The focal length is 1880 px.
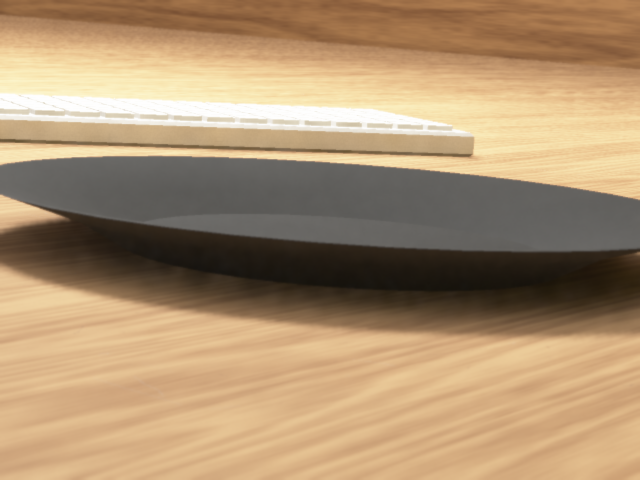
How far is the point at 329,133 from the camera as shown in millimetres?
1033

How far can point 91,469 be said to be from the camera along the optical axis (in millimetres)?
336

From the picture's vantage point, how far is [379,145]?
104.5cm

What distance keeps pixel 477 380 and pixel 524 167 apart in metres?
0.598

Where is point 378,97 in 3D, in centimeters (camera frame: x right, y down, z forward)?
(5.1, -12.4, 163.8)

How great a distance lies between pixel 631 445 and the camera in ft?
1.259

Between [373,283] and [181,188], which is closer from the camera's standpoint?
[373,283]

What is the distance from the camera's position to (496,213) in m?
0.702

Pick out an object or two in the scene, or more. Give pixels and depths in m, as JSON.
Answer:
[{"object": "keyboard", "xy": [223, 127], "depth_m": 1.008}]

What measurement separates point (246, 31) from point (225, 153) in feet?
8.035

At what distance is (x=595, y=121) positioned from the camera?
4.931 ft

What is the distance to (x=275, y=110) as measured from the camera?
1100mm

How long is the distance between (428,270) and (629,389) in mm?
118

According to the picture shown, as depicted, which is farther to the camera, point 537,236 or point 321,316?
point 537,236

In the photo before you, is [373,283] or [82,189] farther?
[82,189]

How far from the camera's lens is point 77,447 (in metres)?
0.351

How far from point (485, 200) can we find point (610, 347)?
0.743ft

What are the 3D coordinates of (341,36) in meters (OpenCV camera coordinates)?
(0.038, -0.359, 3.304)
